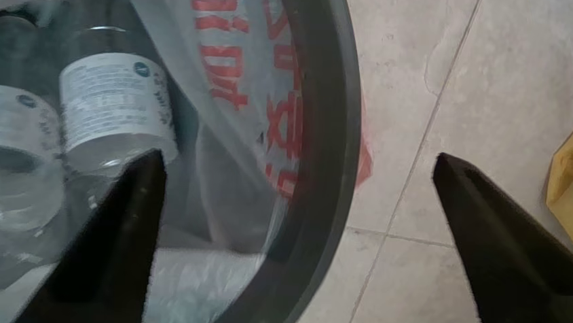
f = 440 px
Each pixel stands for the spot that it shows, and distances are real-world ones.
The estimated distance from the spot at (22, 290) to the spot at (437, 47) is 38.2 cm.
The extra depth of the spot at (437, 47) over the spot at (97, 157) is 18.8 cm.
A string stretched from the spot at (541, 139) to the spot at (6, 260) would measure 49.3 cm.
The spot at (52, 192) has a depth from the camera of 20.4 cm.
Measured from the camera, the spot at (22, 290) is 18.0 cm away.
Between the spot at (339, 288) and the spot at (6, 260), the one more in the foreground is the spot at (6, 260).
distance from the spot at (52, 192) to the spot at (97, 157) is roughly 3.1 cm
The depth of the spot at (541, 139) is 47.1 cm.
